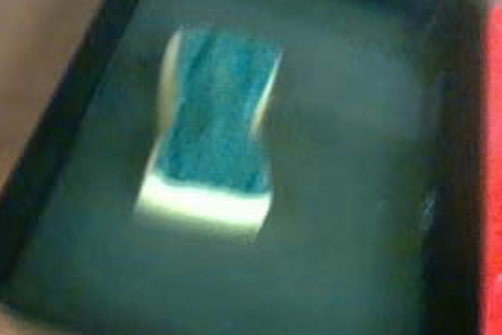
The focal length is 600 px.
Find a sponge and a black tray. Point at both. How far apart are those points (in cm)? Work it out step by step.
Sponge: at (206, 188), depth: about 24.3 cm
Black tray: at (320, 315), depth: about 25.9 cm
Gap across the image: about 7.3 cm
Depth gap = 25.9 - 24.3 = 1.6 cm
Straight-line distance = sqrt(gap across the image^2 + depth gap^2) = sqrt(7.3^2 + 1.6^2) = 7.5 cm
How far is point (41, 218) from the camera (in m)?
0.25
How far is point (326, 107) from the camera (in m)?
0.32
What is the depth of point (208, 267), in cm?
25.9
